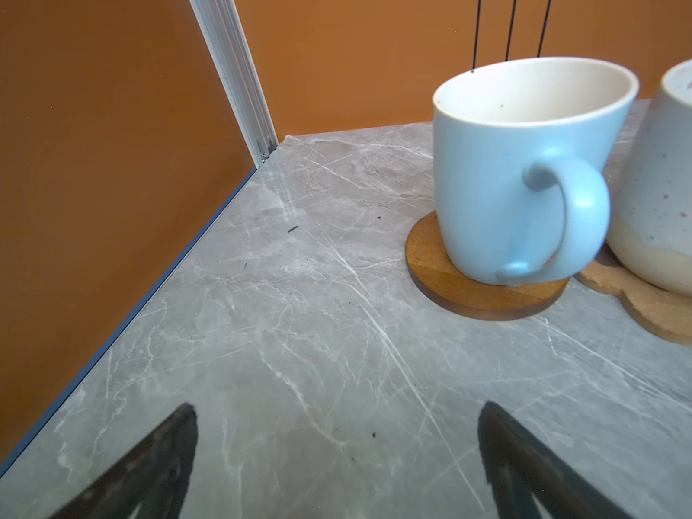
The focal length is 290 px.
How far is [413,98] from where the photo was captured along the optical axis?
0.429 metres

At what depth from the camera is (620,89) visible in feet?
0.426

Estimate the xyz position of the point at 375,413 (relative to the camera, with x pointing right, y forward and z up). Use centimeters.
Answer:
(1.6, 16.5, -8.0)

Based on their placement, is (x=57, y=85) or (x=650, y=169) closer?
(x=650, y=169)

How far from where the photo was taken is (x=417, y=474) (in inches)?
5.62

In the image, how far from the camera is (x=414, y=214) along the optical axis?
0.918 feet

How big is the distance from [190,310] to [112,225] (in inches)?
4.55

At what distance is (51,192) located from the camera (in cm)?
22.8

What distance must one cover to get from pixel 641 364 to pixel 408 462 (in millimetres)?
131

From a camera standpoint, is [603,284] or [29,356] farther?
[29,356]

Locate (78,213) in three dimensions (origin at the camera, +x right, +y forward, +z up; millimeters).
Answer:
(-230, 244, 38)

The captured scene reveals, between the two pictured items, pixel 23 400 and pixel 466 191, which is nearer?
pixel 466 191

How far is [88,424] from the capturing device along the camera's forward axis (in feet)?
0.631

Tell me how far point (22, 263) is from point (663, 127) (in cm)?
40.3

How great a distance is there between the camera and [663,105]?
0.144 metres

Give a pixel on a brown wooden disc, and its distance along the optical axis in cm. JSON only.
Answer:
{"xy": [472, 293], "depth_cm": 19.5}

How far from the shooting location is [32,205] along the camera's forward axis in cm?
21.6

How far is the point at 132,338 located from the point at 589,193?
12.03 inches
